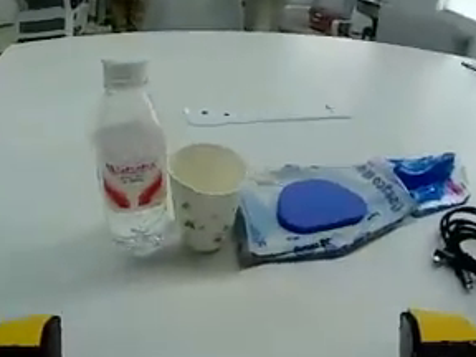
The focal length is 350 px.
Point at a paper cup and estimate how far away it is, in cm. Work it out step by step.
Position in the image: (207, 172)
Edge pixels: (207, 144), (207, 252)
Apparent span = 252 - 144 = 108 px
True span ≈ 9.8 cm
Distance = focal length × true span / apparent span = 350 × 9.8 / 108 = 31.8 cm
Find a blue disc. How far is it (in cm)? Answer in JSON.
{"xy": [313, 205], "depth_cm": 36.4}
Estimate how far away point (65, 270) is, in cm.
27.7
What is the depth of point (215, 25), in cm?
168.5
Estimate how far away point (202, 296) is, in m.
0.275
